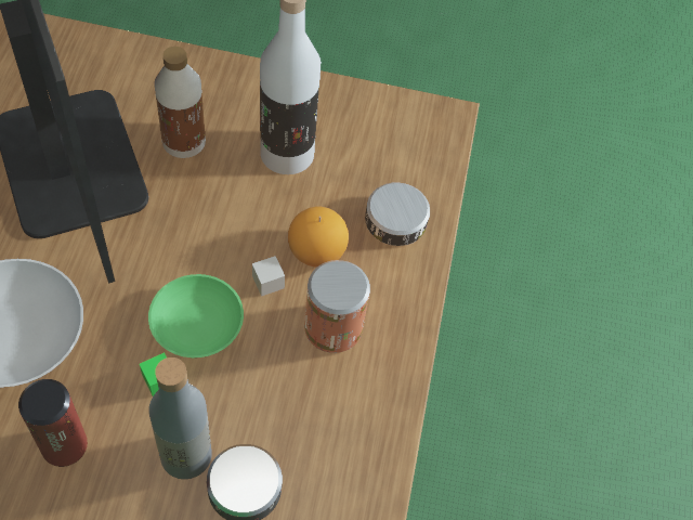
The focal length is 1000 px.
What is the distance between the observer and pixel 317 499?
45.48 inches

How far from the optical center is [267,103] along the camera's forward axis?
1278 millimetres

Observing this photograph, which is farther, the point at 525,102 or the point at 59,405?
the point at 525,102

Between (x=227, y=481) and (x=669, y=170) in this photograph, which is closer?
(x=227, y=481)

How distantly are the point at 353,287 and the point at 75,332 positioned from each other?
344 mm

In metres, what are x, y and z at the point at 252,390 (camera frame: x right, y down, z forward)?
(-0.114, 0.159, 1.220)

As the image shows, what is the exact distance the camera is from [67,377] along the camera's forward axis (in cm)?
121.1

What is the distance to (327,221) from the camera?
1270 mm

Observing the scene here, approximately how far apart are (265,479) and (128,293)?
0.316 m

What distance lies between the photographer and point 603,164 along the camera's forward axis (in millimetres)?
2288

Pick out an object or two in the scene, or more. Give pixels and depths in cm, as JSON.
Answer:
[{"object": "monitor", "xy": [51, 173], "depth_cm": 133.5}, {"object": "bottle", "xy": [180, 421], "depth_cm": 102.7}, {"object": "can", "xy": [244, 482], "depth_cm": 112.4}]

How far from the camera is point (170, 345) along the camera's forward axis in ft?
4.033

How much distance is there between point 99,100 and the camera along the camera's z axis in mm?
1422

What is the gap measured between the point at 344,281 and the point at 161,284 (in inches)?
10.16

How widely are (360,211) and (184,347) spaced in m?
0.309

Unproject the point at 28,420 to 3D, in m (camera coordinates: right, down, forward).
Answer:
(-0.331, 0.168, 1.042)

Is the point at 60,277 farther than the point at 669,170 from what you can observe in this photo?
No

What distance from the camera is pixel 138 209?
1334 millimetres
